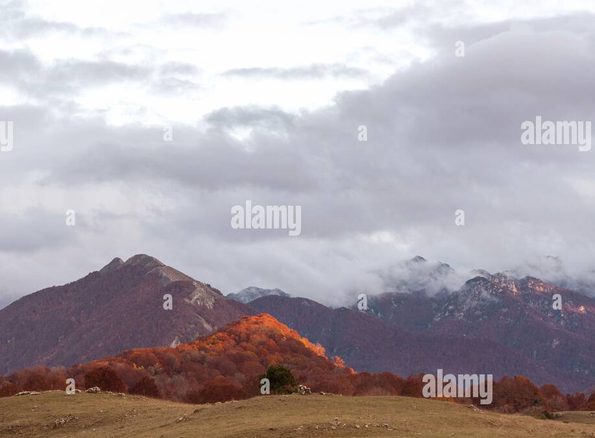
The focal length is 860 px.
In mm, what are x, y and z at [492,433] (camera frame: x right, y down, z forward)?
(14808, 16252, 64947)

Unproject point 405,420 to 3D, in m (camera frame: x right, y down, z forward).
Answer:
(8.50, 15.93, 67.35)

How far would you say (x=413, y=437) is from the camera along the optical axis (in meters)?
57.5

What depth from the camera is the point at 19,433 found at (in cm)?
7533

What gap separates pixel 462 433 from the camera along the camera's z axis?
209 ft

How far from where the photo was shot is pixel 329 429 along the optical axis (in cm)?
6037

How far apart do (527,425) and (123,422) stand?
35.4 meters

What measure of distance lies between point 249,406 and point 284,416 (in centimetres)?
675

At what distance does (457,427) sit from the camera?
68.0 m

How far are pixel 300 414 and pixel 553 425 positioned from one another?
2463 centimetres

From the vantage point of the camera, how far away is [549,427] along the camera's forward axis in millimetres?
75098

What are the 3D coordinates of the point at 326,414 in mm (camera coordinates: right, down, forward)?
(2393, 16070, 69752)

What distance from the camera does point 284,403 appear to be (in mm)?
76548

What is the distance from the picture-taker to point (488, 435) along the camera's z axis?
207 feet

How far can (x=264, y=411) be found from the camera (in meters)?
72.5

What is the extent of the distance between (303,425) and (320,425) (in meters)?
1.28
